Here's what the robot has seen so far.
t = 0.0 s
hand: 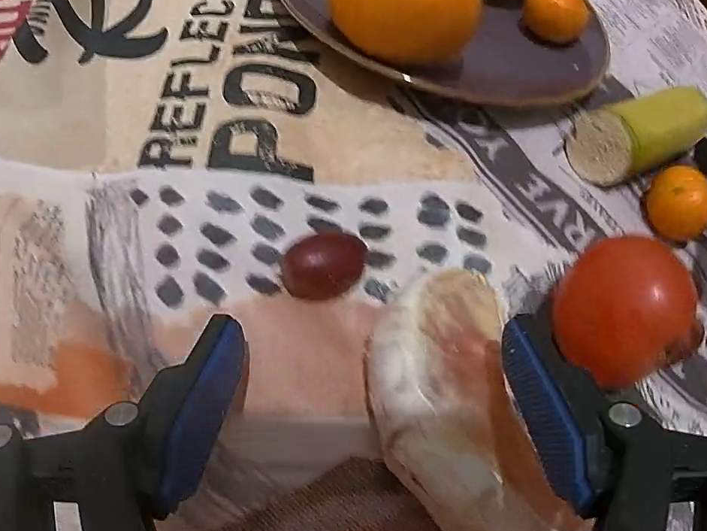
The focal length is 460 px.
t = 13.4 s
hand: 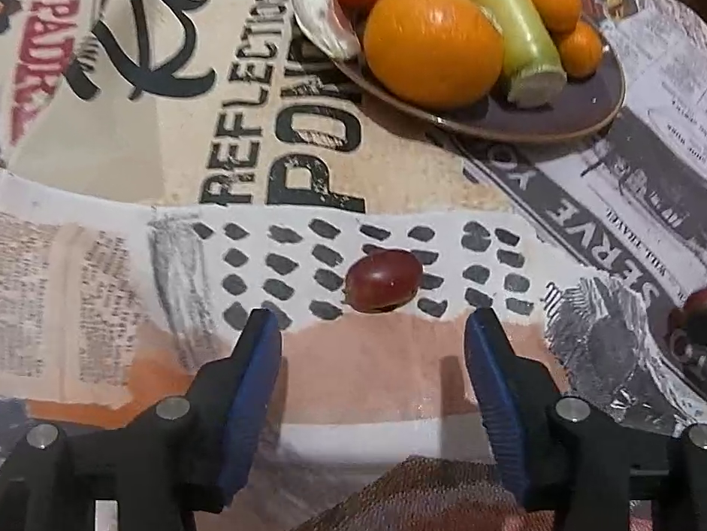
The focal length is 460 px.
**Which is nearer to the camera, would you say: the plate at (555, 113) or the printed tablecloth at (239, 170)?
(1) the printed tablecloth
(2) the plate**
1

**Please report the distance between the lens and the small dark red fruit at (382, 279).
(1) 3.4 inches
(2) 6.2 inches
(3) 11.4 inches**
2

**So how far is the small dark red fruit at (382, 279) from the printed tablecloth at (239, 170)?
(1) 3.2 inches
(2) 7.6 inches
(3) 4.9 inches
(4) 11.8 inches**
1

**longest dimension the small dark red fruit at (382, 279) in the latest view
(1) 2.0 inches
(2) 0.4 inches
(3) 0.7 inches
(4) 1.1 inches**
4

